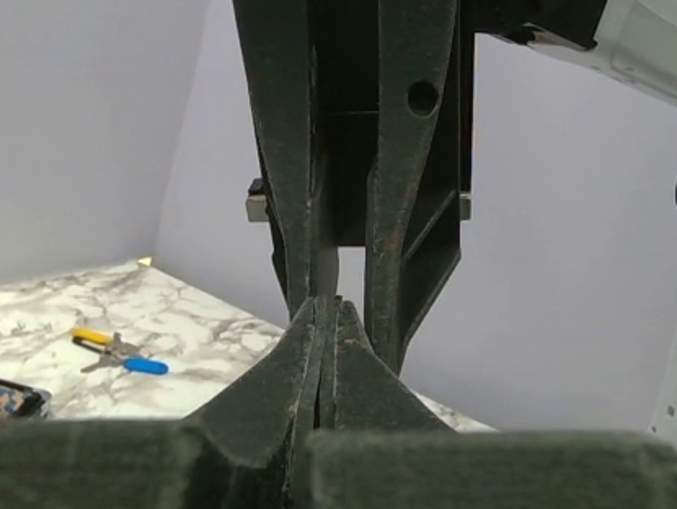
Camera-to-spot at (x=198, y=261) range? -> It's roughly 103.6 cm from the lens.
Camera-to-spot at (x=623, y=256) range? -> It's roughly 77.6 cm from the lens.
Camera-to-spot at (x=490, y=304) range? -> It's roughly 85.2 cm from the lens.
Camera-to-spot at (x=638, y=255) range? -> It's roughly 76.9 cm from the lens.
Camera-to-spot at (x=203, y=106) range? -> It's roughly 99.6 cm from the lens.
